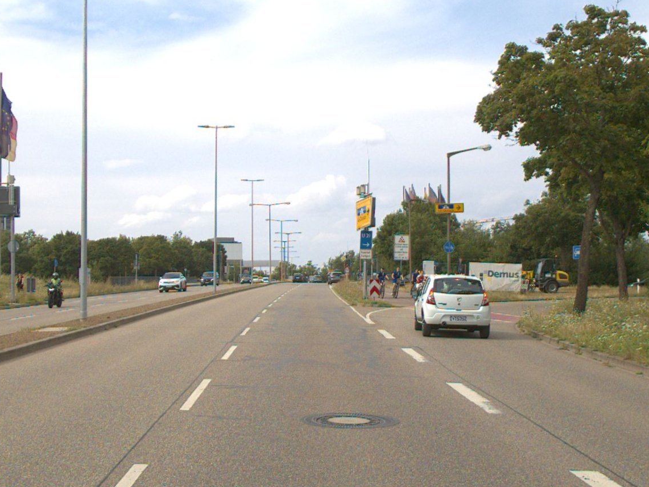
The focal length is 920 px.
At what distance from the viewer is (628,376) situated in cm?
1443

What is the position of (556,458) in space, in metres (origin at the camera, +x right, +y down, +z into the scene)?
(1.95, 1.73, 7.77)

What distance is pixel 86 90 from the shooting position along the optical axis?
24550 millimetres

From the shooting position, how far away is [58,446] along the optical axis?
26.2 feet

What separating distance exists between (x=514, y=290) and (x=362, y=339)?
40.7 m

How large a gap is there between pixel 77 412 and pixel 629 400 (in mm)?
6707

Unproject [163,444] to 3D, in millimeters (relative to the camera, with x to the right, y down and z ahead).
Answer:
(-1435, 1707, 8123)

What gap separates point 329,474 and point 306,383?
5860 millimetres

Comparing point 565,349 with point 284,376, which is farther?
point 565,349

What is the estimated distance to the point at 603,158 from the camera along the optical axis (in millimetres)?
26883

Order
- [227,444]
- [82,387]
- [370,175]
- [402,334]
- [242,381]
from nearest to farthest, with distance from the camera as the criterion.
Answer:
[227,444], [82,387], [242,381], [402,334], [370,175]

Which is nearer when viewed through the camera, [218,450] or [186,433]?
[218,450]

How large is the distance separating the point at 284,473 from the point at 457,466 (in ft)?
4.63

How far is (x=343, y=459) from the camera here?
24.8 ft

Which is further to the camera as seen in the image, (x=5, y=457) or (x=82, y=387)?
(x=82, y=387)

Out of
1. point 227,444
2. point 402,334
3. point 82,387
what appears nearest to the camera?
point 227,444

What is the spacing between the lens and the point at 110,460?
742cm

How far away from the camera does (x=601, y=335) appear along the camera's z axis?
18.9 m

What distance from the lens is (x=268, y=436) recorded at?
874 cm

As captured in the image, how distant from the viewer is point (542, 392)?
1235 cm

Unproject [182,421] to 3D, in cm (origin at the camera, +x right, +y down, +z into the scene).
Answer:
(-148, 176, 944)

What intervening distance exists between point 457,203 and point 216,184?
16.3 metres

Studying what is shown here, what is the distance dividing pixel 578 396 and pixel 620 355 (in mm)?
5403
